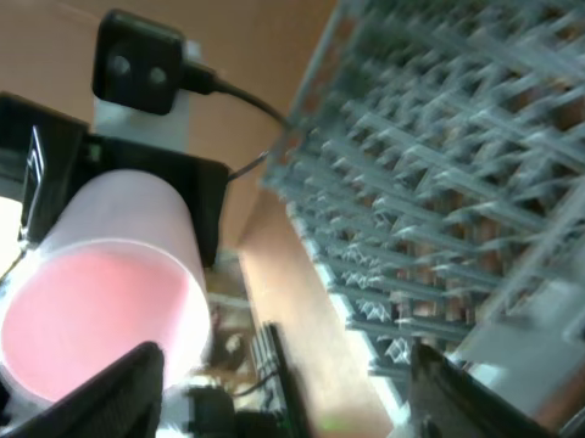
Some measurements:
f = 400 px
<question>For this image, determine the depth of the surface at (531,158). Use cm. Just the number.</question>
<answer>33</answer>
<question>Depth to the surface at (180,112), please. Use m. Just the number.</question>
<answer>0.22</answer>
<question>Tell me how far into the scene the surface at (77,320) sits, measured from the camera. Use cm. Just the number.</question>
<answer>13</answer>
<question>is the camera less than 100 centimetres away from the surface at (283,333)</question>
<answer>Yes</answer>
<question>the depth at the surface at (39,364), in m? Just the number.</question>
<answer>0.13</answer>
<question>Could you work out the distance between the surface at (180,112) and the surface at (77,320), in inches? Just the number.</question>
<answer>5</answer>
